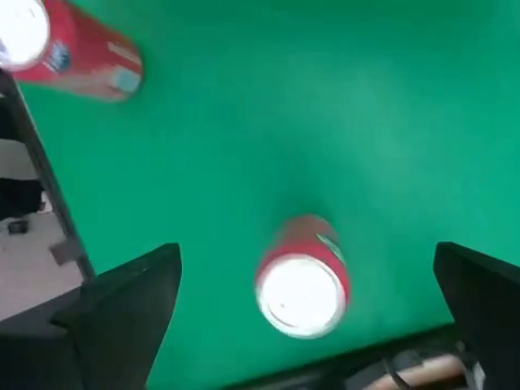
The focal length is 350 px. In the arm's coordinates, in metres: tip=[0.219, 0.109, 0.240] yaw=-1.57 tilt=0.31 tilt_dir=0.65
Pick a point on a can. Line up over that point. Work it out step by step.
Can: pixel (38, 37)
Spot straight below the gripper: (330, 189)
Gap right in the picture ≈ -0.184 m
Gap up in the picture ≈ 0.108 m
Picture right, in the arm's axes = (cos(yaw), sin(yaw)) = (cos(-1.57), sin(-1.57)) = (0.001, -1.000)
Picture up, in the arm's axes = (-sin(yaw), cos(yaw)) = (1.000, 0.001)
Move = gap right × picture right + gap up × picture up = -0.184 × (0.001, -1.000) + 0.108 × (1.000, 0.001) = (0.108, 0.184) m
Target = tip + move = (0.219, 0.109) + (0.108, 0.184) = (0.327, 0.293) m
Length of the move = √(0.108² + 0.184²) = 0.213 m
Lined up before the move (within 0.02 m)? 0.213 ≥ 0.02, so no
